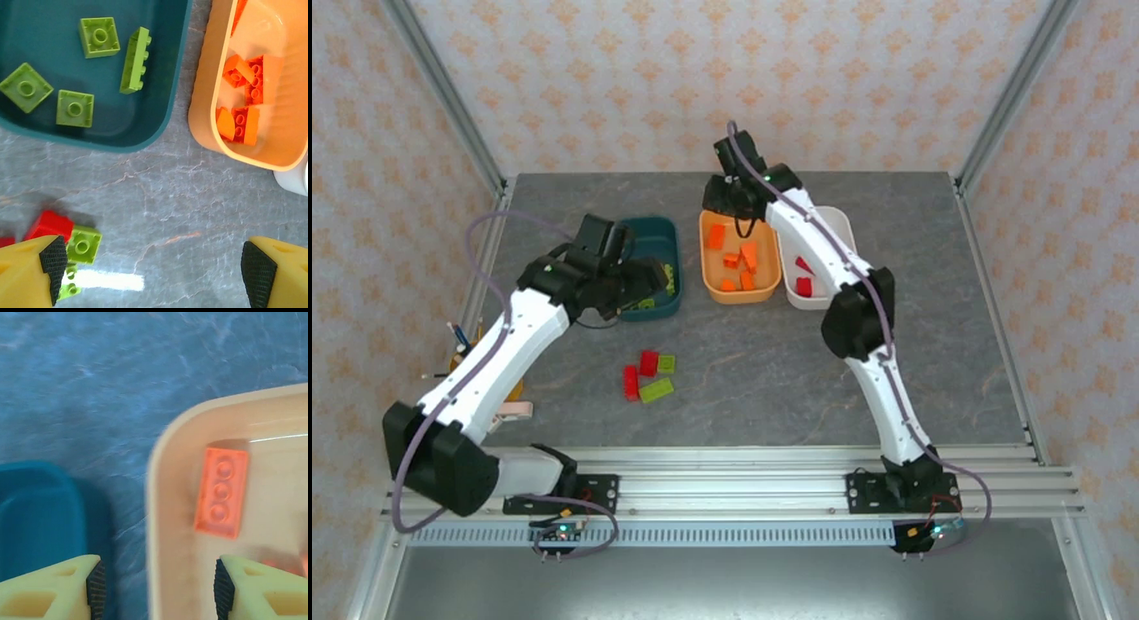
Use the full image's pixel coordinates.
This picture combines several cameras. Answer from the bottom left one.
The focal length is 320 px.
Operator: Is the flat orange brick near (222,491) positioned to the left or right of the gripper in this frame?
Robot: right
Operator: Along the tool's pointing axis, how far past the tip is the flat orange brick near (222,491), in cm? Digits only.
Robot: 12.9
